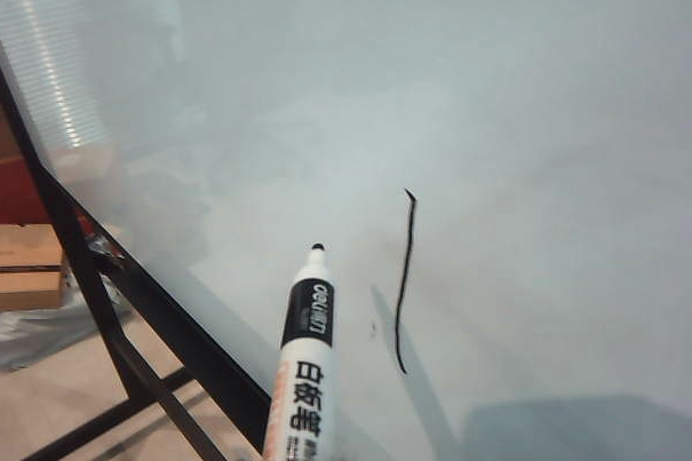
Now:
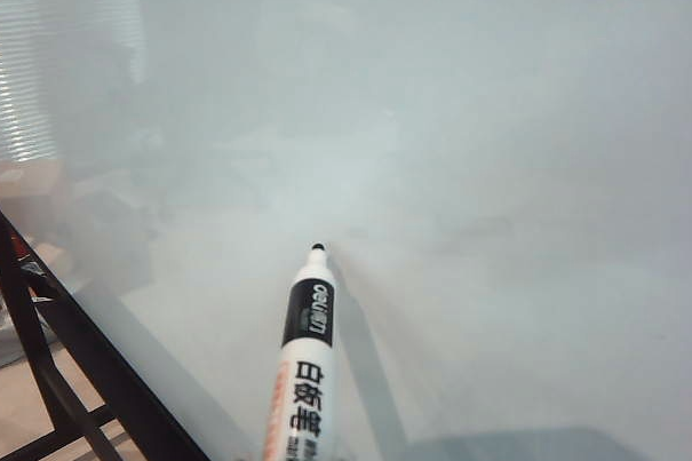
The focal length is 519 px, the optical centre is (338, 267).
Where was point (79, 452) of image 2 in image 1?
[154, 417]
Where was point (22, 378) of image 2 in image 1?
[95, 351]
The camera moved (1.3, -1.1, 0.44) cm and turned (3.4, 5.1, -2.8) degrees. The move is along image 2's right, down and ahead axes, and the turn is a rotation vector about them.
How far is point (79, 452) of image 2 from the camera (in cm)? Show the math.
Match in image 1: (154, 417)
Lens distortion: small
Corrected for the turn = (154, 417) rotated by (-3.4, -5.1, 2.8) degrees = (88, 446)
Shift in x = 88 - 79 = 9 px, too small to triangulate
Estimated depth ~ 133.4 cm
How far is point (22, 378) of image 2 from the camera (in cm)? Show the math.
Match in image 1: (95, 351)
Lens distortion: small
Corrected for the turn = (95, 351) rotated by (-3.4, -5.1, 2.8) degrees = (28, 374)
Shift in x = 28 - 22 = 6 px, too small to triangulate
Estimated depth ~ 153.9 cm
